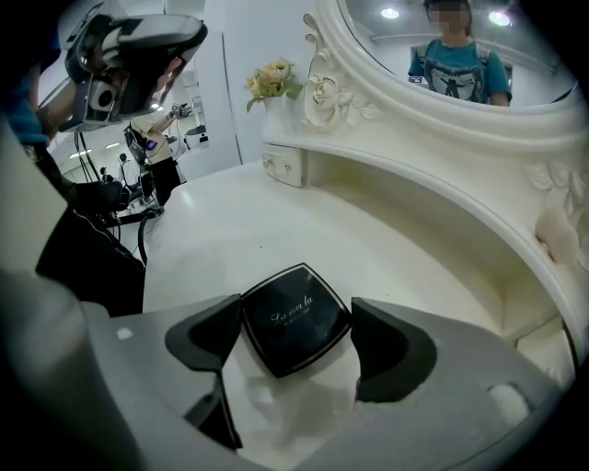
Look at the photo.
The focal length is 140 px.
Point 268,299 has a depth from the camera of 9.6 cm.
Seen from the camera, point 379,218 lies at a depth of 18.9 cm.
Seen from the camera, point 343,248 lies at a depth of 15.4 cm.
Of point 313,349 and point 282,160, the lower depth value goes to point 313,349.
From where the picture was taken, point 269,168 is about 30.9 cm away.
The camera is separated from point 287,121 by 36.5 cm.
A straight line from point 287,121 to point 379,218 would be 39.6 cm long.
